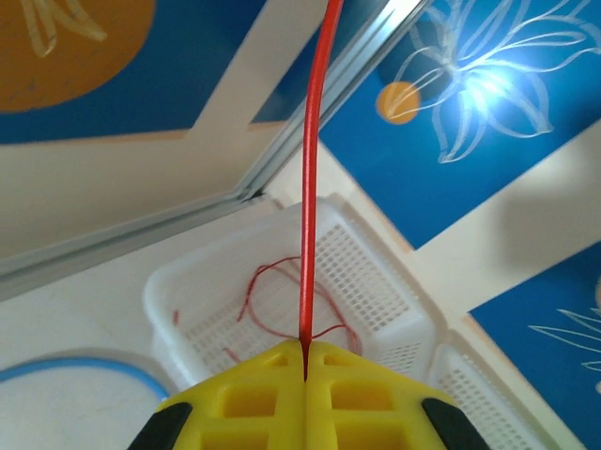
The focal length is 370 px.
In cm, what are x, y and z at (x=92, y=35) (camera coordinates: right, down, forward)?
(-13.5, -12.3, 23.7)

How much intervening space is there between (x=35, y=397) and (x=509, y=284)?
570 mm

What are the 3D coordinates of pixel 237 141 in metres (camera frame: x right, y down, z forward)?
(-0.091, -0.118, 0.523)

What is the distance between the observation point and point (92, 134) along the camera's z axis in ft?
1.019

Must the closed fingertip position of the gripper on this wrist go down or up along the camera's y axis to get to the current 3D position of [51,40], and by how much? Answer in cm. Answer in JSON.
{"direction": "up", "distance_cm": 14.6}

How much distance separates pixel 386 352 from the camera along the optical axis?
53.1 centimetres

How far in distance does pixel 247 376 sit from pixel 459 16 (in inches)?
21.30

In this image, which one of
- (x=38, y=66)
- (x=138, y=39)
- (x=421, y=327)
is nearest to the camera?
(x=38, y=66)

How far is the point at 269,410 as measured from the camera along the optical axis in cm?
7.1

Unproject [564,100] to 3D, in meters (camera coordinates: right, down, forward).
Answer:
(0.320, -0.150, 0.443)

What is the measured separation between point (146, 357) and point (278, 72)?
348mm

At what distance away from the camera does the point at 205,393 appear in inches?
2.65

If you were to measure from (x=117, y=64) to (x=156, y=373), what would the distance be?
27.7cm

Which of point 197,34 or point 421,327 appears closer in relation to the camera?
point 197,34

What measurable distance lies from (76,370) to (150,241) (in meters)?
0.174

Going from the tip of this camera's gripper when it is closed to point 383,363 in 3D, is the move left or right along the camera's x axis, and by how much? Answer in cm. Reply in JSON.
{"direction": "right", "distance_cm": 11.2}

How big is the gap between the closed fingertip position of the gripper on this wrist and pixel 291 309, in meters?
0.428

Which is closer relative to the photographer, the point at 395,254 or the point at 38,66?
the point at 38,66

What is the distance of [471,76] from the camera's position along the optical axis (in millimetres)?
483

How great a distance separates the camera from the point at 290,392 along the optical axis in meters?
0.067

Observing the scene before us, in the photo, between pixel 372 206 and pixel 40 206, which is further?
pixel 372 206

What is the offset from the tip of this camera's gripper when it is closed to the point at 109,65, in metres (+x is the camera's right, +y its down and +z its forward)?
(-0.140, -0.150, 0.172)

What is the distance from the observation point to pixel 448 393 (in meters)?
0.533

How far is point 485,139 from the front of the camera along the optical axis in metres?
0.495

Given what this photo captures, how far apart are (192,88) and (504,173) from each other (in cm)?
41.1

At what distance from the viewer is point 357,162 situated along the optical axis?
59.5cm

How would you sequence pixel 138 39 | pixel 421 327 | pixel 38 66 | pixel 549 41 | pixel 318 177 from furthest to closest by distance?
pixel 318 177
pixel 421 327
pixel 549 41
pixel 138 39
pixel 38 66
